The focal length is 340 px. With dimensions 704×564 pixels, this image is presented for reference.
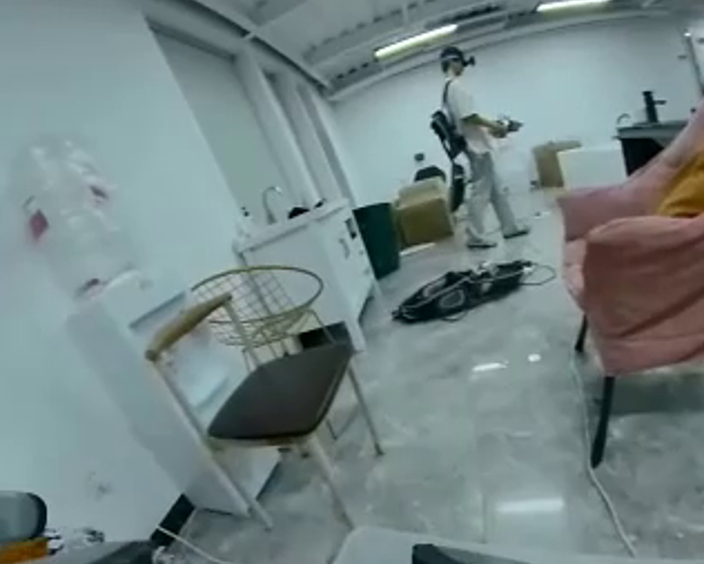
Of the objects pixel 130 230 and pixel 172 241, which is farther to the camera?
pixel 172 241

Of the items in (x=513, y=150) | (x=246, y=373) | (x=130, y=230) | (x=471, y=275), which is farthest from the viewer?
(x=513, y=150)

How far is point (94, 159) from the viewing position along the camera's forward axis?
33.58 inches

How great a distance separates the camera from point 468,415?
112.6 cm

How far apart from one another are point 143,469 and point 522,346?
5.275ft

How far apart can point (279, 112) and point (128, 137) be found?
96.76 inches

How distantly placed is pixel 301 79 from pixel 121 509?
18.657 feet

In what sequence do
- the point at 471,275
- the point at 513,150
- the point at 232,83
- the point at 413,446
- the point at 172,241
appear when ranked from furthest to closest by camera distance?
the point at 513,150 → the point at 232,83 → the point at 471,275 → the point at 172,241 → the point at 413,446

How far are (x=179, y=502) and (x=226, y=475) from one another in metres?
0.326

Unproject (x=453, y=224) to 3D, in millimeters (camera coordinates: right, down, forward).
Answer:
(1224, -719, 4279)

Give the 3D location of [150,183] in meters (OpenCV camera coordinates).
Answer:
(-0.894, -0.503, 1.423)

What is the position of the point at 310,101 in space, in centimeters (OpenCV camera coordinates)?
(-51.3, -268.8, 500.8)

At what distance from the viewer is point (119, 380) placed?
32.41 inches

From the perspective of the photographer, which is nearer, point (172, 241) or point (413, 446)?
point (413, 446)

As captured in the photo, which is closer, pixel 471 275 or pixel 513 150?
pixel 471 275

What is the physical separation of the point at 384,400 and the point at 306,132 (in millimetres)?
3994

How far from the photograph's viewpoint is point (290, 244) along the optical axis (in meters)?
1.859

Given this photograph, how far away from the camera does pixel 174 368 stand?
2.781 feet

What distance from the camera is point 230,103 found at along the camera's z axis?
9.679ft

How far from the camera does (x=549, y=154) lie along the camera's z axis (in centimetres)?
519.4

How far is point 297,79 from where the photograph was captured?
4804 mm

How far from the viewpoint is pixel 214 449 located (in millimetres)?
761

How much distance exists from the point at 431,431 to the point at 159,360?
0.916m
